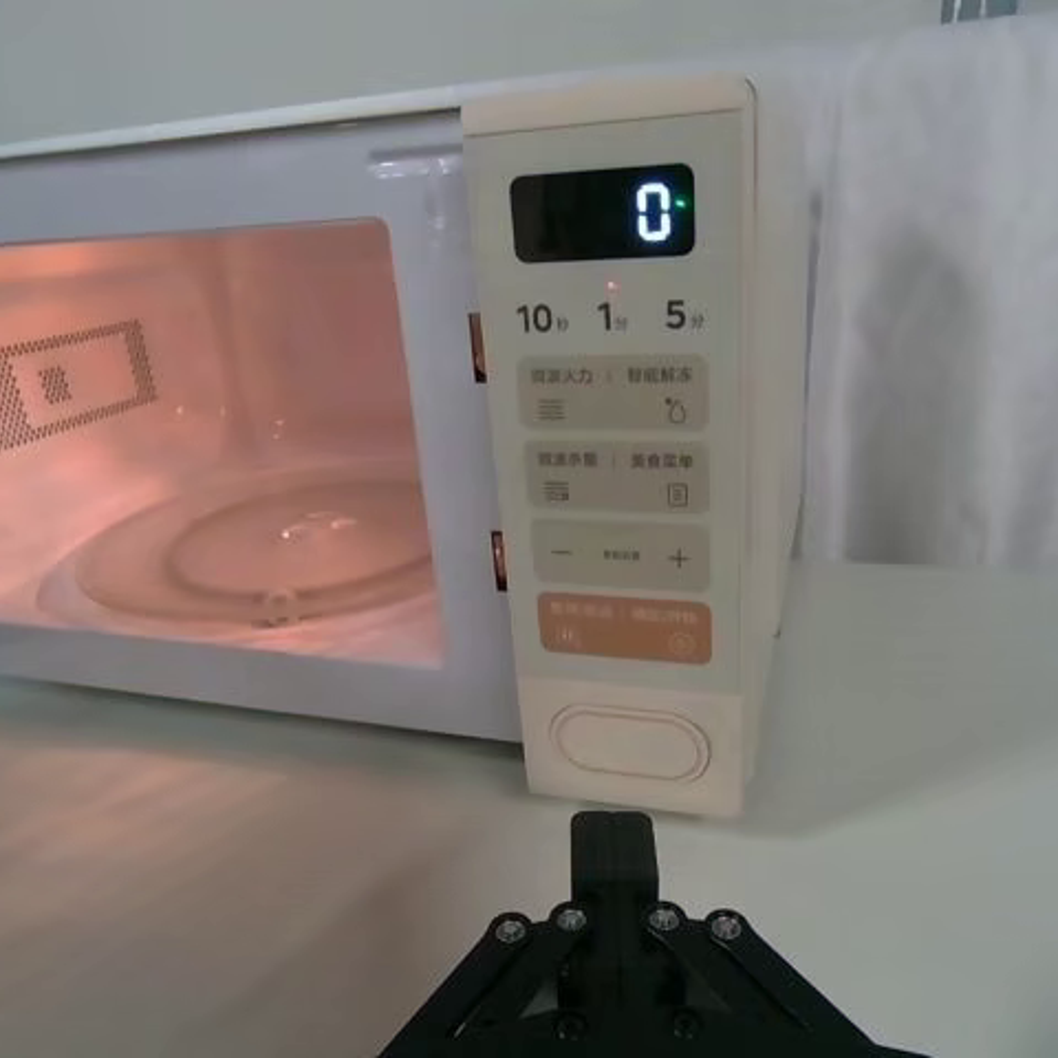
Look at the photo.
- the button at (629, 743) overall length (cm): 5.7
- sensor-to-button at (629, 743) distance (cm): 30.8
